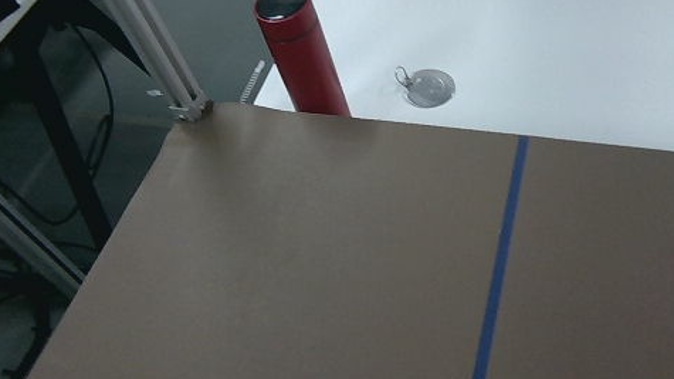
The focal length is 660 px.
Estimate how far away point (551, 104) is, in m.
0.707
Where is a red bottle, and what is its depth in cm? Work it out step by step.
Position in the image: (284, 10)
Endpoints: (277, 63), (326, 45)
Apparent size = √((326 - 277)² + (63 - 45)²) = 52 px
Physical size ≈ 5.3 cm
Distance from the camera = focal length · physical size / apparent size = 660 · 5.3 / 52 = 67.3 cm
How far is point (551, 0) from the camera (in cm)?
80.8
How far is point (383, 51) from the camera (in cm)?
81.6
